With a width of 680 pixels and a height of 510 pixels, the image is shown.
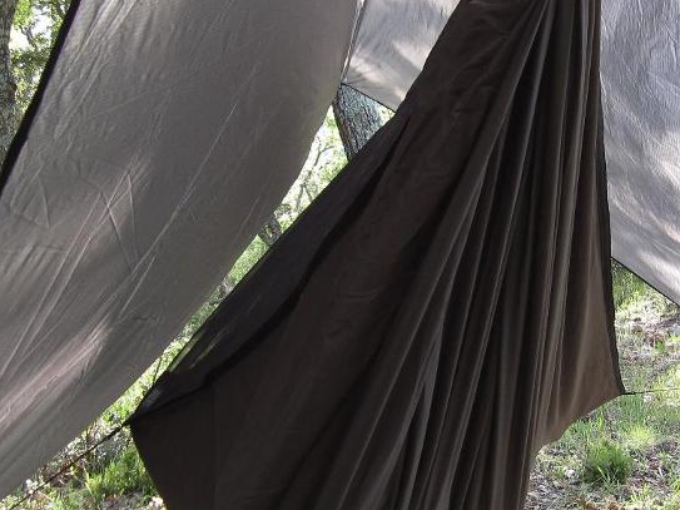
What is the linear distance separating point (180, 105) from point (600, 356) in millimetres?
1208

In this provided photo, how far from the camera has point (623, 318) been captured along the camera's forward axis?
22.2ft

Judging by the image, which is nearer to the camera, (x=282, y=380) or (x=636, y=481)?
(x=282, y=380)

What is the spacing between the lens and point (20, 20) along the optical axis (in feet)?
22.3

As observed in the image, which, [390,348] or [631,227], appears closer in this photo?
[390,348]

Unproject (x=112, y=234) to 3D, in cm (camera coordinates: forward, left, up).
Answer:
(184, 41, 4)

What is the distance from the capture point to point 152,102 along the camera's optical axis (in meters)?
1.76

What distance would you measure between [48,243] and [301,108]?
84cm

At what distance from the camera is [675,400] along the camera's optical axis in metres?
4.09

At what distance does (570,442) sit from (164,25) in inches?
102

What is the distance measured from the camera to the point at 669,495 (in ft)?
10.0

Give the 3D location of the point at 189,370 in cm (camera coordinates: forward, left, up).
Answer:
(204, 31, -24)

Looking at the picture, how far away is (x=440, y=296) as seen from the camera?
171 cm

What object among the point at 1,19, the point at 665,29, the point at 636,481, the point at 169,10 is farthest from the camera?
the point at 1,19

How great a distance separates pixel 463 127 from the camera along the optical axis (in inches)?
66.8

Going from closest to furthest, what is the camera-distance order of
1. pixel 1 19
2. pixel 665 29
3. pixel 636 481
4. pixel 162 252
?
pixel 162 252
pixel 665 29
pixel 636 481
pixel 1 19

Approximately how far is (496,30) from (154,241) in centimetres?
81

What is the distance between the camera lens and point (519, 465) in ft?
6.50

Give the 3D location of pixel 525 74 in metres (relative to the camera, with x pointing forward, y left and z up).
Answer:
(1.73, -0.34, 0.33)

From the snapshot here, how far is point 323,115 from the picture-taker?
8.59 ft

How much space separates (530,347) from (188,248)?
783 millimetres

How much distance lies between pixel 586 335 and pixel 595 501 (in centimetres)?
113

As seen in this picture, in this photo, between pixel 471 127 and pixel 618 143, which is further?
pixel 618 143
